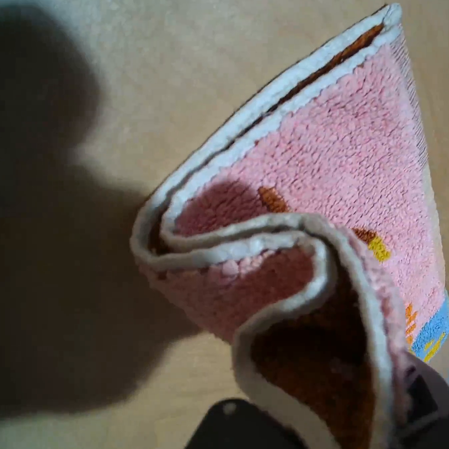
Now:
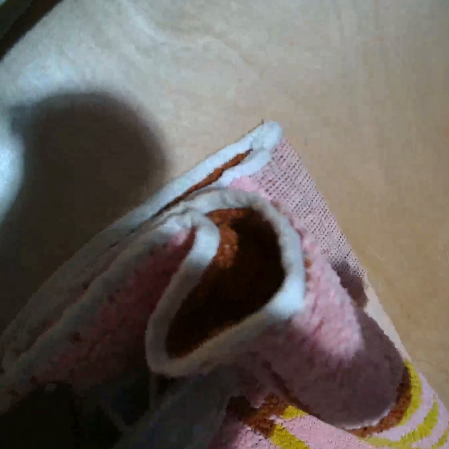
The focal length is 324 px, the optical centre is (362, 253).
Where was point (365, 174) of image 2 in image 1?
[437, 21]
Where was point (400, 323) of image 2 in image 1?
[437, 175]
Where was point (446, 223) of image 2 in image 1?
out of view
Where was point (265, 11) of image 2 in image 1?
out of view
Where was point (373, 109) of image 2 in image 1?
out of view
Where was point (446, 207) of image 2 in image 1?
out of view
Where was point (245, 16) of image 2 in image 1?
out of view
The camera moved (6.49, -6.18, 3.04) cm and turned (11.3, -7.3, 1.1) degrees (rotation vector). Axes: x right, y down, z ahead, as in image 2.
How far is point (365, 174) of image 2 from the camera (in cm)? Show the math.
Match in image 1: (437, 21)
Lens distortion: too large to triangulate
Estimated depth ≈ 16.5 cm
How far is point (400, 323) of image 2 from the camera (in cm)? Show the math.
Match in image 1: (437, 175)
Lens distortion: small
Corrected for the turn = (437, 175) rotated by (-11.3, 7.3, -1.1) degrees = (478, 237)
Disparity in y = 237 - 323 = -86 px
Pixels from centre = 237 - 253 = -16 px
Depth = (focal length * move down - pixels from centre * move ahead) / disparity = (324 * (-6.18) - (-16) * 3.04) / (-86) = (-2002.32 - (-48.64)) / (-86) = -1953.68 / (-86) = 22.7 cm
